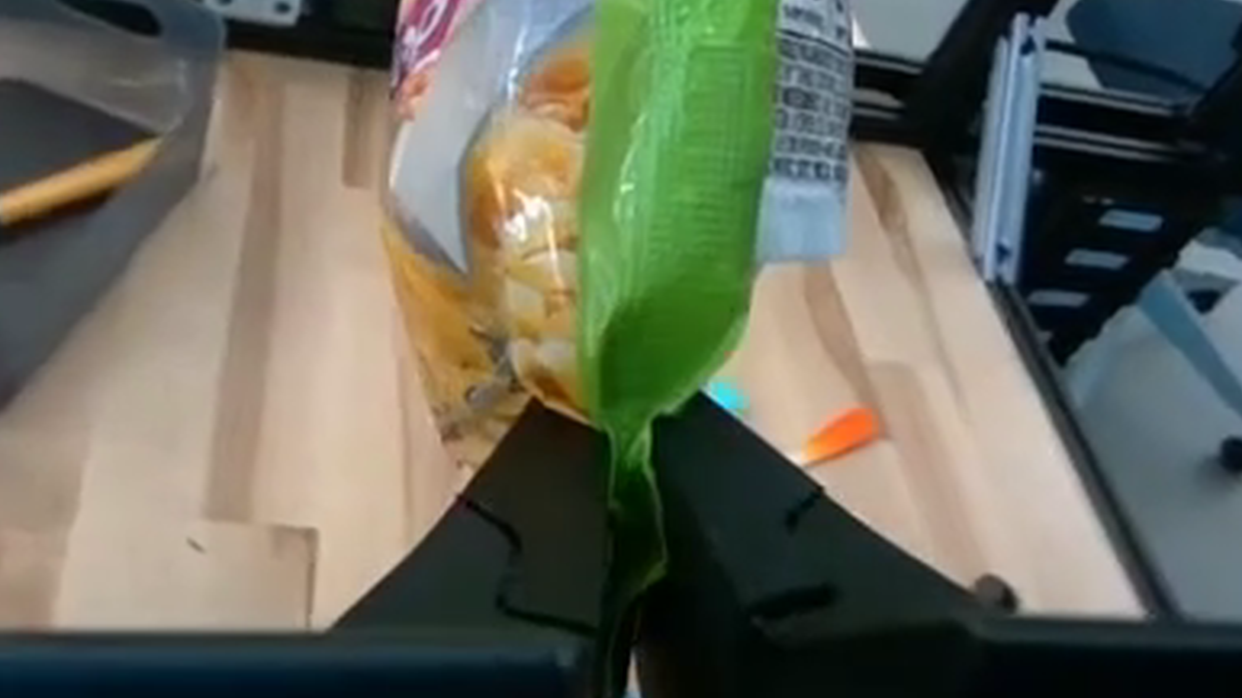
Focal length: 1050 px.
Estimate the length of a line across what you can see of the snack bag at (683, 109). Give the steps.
Real size ≈ 4.6 cm
Edges: (395, 90), (848, 120)
Size in pixels = √((848 - 395)² + (120 - 90)²) = 454 px
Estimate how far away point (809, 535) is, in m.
0.07
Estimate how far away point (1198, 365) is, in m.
1.76
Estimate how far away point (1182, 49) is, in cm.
145.5
